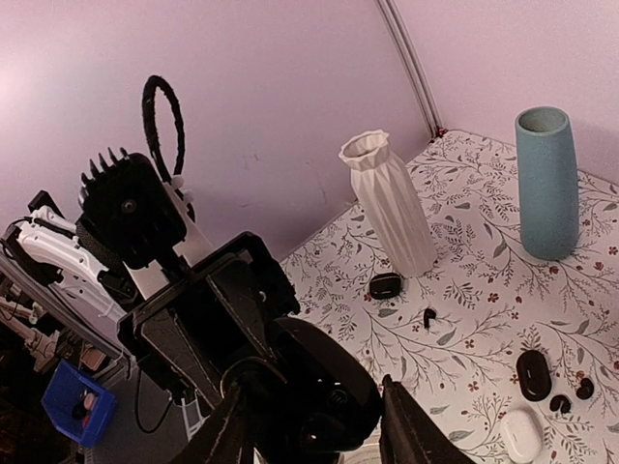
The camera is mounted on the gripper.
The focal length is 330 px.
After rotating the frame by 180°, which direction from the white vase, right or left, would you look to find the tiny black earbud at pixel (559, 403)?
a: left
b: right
a
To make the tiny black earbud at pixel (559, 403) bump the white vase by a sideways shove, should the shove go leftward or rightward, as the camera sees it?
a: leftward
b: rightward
a
